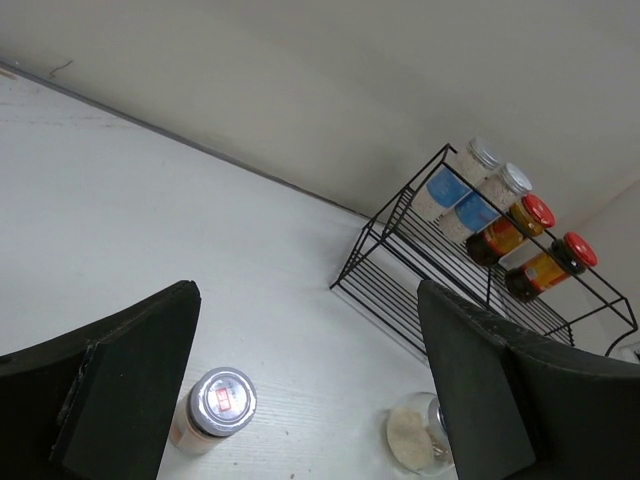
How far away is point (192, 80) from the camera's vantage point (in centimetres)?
60.8

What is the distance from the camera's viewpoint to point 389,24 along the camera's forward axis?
0.567m

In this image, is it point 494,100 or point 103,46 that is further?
point 494,100

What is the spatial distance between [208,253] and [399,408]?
1.186 feet

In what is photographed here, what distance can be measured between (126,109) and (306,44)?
311 millimetres

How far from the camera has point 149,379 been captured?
103 millimetres

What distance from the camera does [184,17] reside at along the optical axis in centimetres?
53.9

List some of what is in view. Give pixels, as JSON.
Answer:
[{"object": "rack", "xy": [485, 283]}]

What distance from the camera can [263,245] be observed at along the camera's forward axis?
62.8cm

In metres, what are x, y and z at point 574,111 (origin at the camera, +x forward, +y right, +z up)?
(0.704, 0.458, 0.244)

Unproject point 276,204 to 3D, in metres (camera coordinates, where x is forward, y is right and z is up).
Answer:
(0.703, -0.083, 0.074)

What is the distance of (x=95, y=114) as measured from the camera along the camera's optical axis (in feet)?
1.946

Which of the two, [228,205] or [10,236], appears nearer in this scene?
[10,236]

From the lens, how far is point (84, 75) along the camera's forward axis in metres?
0.587

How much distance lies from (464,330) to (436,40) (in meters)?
0.605

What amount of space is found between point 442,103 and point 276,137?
0.968 ft

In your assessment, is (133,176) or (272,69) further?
(272,69)

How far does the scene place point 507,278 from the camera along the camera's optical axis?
2.249ft
